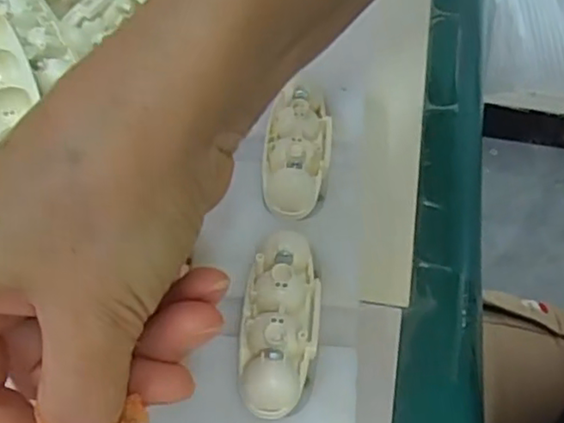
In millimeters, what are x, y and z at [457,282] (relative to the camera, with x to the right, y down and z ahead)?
(70, 28, 257)

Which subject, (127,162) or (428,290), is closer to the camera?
(127,162)

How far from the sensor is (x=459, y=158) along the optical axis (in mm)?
290

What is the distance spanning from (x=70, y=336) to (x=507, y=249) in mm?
1167

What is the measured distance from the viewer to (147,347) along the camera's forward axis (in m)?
0.169

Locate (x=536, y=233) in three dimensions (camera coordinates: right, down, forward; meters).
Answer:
(0.489, 0.042, 1.250)

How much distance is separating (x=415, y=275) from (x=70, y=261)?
0.490 ft

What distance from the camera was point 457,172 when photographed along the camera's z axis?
28.6 centimetres

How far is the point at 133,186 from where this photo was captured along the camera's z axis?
0.462 feet

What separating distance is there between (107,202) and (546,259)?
47.67 inches

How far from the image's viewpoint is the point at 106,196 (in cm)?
14.0

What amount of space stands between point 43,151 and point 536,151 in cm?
138.2

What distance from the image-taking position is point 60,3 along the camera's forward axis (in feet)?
1.010

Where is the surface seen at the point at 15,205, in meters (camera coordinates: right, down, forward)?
(-0.057, -0.001, 0.139)

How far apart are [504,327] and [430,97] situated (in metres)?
0.173

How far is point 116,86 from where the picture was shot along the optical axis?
142mm

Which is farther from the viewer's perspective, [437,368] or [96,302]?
[437,368]

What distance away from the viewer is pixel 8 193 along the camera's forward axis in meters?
0.140

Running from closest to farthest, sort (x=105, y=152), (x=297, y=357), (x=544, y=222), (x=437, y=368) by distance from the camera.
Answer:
(x=105, y=152) < (x=297, y=357) < (x=437, y=368) < (x=544, y=222)

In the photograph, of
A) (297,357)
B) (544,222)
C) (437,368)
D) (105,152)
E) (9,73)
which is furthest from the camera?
(544,222)

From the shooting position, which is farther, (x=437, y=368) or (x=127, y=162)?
(x=437, y=368)

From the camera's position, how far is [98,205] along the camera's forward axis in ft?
0.459

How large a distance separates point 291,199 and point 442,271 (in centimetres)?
6.8
